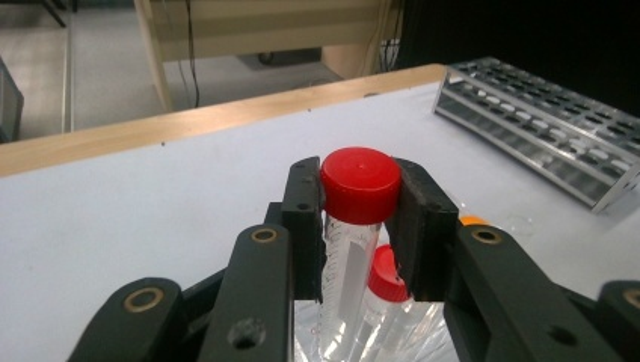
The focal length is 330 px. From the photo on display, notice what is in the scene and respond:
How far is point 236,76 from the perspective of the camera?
2116mm

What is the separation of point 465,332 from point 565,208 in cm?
36.8

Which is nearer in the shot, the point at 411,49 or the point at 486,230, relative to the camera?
the point at 486,230

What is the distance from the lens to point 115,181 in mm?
325

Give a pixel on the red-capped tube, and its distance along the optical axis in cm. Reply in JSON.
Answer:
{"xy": [355, 219], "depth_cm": 9.9}

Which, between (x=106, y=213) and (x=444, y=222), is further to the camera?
(x=106, y=213)

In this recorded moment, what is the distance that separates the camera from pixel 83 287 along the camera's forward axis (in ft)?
0.782

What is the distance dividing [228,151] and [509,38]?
3.651 feet

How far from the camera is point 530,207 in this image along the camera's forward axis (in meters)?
0.351

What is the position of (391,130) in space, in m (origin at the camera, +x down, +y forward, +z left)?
(-0.070, 0.448, -0.098)

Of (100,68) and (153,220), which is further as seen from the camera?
(100,68)

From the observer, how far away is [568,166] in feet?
1.226

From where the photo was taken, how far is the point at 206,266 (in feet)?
0.859

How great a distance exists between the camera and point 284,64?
2346 mm

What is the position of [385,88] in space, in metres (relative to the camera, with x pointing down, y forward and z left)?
(-0.170, 0.599, -0.120)

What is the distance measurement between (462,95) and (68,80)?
88.46 inches

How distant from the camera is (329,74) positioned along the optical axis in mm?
2270

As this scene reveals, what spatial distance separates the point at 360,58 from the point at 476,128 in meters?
1.662
